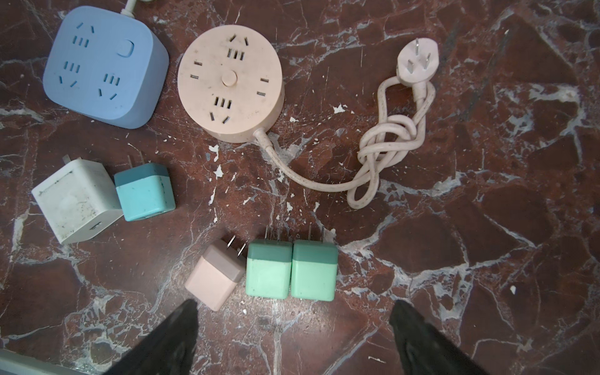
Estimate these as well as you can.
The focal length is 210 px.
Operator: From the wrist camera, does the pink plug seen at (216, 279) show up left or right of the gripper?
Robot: left
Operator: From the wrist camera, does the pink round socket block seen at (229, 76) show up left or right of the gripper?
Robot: left
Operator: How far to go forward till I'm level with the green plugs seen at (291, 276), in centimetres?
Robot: 8.1 centimetres
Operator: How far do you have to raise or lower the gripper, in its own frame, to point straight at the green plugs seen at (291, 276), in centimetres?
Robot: 7.0 centimetres down
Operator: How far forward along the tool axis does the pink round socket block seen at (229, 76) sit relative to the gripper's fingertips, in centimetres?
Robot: 16.2 centimetres
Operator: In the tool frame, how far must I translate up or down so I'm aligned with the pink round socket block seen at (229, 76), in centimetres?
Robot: 8.7 centimetres up
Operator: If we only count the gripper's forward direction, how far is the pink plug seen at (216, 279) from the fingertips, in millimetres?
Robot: 76 millimetres
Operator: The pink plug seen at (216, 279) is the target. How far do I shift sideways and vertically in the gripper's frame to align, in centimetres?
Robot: 6.7 centimetres left, 6.7 centimetres down
